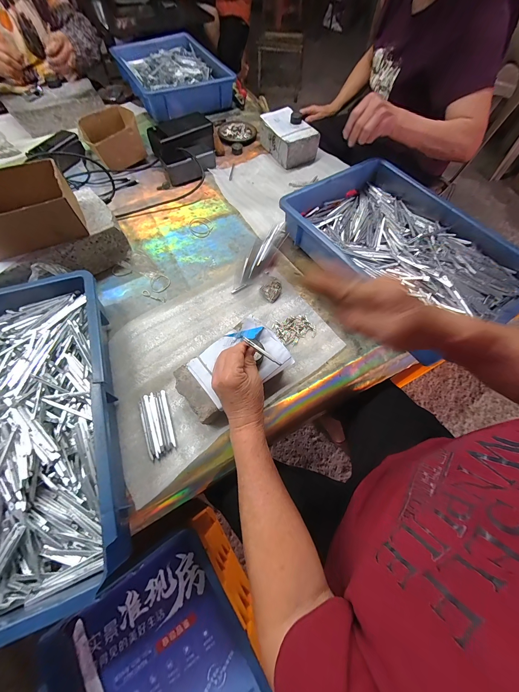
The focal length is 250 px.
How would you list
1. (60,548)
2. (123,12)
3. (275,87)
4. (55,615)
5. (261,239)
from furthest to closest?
(275,87) > (123,12) > (261,239) > (60,548) > (55,615)

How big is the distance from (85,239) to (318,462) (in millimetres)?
858

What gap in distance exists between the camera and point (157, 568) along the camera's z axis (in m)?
0.507

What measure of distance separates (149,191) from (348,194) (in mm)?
474

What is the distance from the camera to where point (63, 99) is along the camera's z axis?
0.675 meters

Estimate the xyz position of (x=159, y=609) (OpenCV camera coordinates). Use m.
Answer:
(-0.188, 0.495, 0.476)

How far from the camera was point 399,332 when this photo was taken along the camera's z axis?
0.219 metres

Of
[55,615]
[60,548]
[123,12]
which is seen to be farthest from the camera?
[123,12]

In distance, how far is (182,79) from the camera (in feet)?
2.563

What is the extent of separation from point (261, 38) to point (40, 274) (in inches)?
88.48

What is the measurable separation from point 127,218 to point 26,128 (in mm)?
473

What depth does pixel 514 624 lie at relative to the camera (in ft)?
0.431

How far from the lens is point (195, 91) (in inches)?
28.39

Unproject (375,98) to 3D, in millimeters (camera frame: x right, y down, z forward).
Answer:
(224, -476, 489)

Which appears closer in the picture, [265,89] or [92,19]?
[92,19]

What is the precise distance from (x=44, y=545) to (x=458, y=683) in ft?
1.277

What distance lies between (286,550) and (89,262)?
1.792 ft

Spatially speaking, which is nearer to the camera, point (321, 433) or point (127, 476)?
point (127, 476)

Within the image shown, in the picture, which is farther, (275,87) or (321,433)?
(275,87)

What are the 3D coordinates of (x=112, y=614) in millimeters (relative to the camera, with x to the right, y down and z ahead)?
(-273, 500, 474)

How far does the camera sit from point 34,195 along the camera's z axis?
16.82 inches

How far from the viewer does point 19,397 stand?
342 millimetres

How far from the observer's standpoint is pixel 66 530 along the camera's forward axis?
0.990ft
